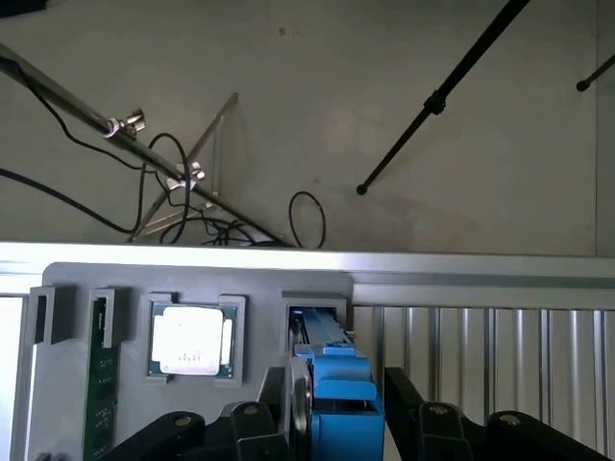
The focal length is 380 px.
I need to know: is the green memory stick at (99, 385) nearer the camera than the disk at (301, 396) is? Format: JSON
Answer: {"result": false}
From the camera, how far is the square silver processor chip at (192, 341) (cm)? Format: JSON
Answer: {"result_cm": 23.8}
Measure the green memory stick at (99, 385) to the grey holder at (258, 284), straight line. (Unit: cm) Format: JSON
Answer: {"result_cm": 11.4}
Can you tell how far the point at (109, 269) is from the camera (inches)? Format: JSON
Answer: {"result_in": 10.0}
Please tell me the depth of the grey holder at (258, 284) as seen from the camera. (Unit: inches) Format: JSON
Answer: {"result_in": 10.1}
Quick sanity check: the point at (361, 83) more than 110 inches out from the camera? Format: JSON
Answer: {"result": false}
